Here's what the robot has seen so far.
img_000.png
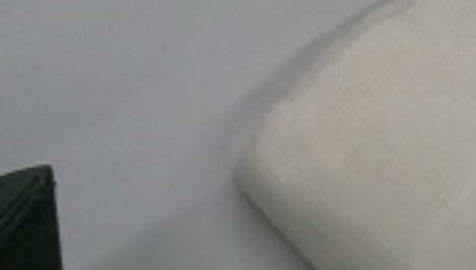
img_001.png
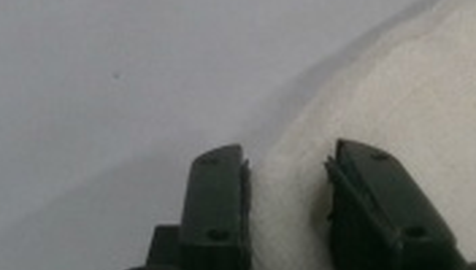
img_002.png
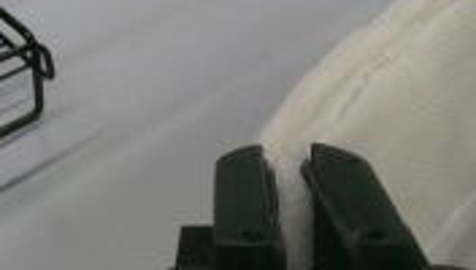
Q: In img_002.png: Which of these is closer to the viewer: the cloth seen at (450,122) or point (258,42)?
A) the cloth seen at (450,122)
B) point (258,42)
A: A
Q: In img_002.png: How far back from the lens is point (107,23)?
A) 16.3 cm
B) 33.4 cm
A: B
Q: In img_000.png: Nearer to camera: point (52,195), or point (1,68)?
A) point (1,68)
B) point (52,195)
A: B
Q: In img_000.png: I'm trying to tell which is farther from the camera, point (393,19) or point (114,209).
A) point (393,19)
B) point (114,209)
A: A
